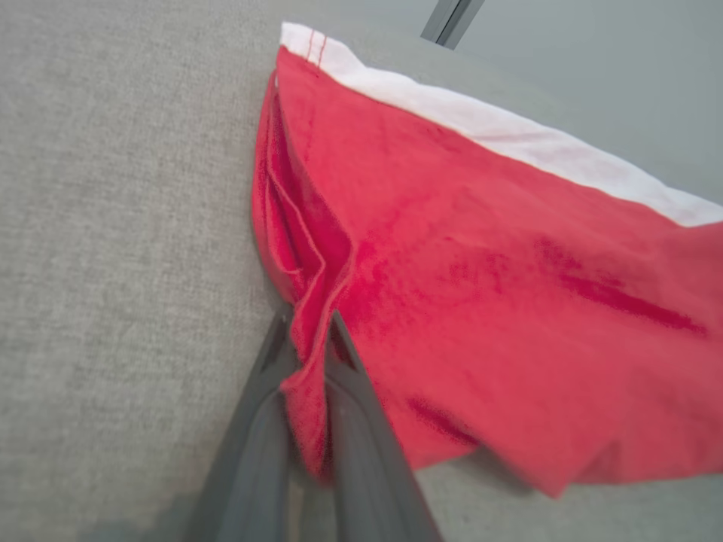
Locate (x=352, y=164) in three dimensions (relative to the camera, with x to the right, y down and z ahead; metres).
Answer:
(-0.003, -0.041, 0.145)

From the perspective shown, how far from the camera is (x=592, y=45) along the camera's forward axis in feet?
2.086

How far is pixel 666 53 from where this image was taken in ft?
2.154

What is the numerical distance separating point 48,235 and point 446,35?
661 millimetres

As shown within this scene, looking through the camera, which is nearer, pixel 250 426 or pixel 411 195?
pixel 250 426

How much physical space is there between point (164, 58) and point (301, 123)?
57 millimetres

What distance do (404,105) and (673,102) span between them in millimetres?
816

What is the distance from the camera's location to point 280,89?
14.8 cm

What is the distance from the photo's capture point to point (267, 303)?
0.097 meters

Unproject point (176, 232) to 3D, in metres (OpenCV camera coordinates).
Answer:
(-0.050, -0.010, 0.096)

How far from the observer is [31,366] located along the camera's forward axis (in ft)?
0.219

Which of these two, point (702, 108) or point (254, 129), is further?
point (702, 108)

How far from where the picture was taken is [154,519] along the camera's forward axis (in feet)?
0.213

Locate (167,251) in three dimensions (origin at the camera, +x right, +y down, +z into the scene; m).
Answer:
(-0.051, -0.005, 0.092)

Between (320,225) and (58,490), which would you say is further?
(320,225)

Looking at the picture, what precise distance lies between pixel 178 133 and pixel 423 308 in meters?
0.096

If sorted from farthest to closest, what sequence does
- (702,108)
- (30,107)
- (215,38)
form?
(702,108) > (215,38) > (30,107)

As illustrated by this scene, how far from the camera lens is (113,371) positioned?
0.240 feet

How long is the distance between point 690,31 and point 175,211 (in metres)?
0.866

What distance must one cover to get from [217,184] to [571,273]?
133mm

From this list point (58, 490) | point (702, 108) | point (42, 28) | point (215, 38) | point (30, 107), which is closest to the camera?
point (58, 490)

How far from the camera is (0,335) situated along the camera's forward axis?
0.067 m

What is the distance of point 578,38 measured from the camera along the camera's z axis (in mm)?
625
